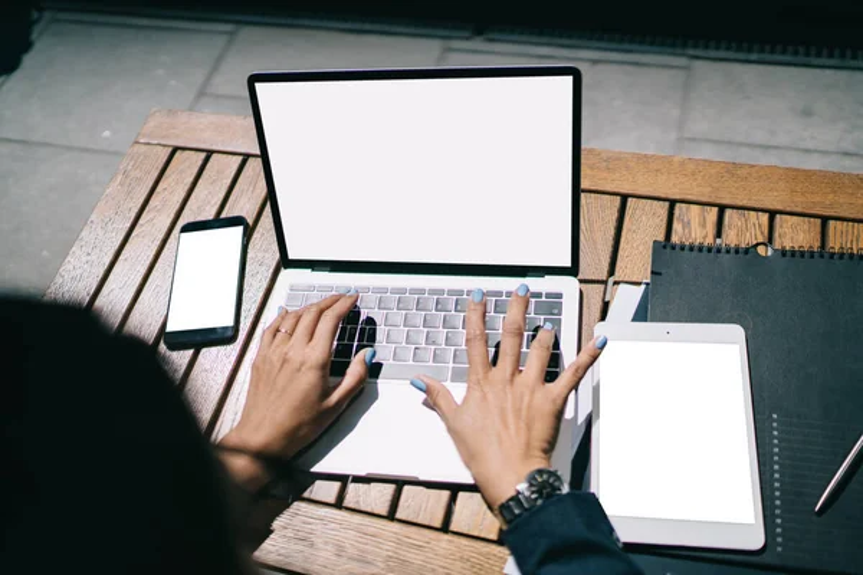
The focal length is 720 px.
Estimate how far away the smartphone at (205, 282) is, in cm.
117.8
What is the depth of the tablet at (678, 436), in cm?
87.2
